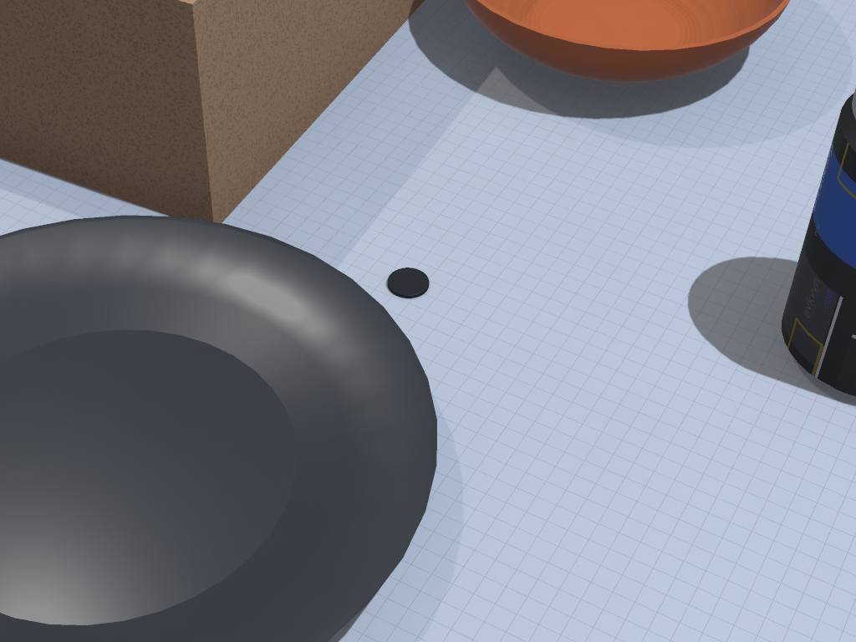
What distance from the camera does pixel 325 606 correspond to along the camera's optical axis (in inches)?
19.05

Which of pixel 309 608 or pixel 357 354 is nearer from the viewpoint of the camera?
pixel 309 608

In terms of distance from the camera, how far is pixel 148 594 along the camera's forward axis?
503 mm

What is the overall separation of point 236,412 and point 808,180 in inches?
12.26

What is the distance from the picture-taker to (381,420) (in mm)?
551

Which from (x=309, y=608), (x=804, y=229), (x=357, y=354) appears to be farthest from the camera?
(x=804, y=229)

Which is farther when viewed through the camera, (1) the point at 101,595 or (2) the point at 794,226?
(2) the point at 794,226

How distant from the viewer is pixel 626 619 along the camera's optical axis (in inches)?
19.92

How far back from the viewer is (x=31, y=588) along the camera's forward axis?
50.3 cm

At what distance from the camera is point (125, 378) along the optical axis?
57.8 centimetres

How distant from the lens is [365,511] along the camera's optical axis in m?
0.52

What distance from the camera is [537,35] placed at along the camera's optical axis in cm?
69.4

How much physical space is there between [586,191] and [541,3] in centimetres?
16.3

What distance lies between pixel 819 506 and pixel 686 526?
54mm

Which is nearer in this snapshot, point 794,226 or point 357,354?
point 357,354

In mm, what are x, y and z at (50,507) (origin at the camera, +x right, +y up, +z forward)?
(-142, -70, 529)

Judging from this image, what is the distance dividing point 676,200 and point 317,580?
285 mm

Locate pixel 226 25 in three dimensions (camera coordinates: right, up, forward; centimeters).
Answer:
(-8.6, 12.6, 60.1)

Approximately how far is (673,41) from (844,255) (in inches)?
10.35

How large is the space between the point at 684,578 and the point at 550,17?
37.7cm

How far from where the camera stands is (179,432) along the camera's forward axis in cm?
55.8

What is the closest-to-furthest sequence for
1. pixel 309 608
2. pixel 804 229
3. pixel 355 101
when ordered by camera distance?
pixel 309 608, pixel 804 229, pixel 355 101

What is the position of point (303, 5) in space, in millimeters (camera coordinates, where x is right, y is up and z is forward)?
(-59, 148, 662)
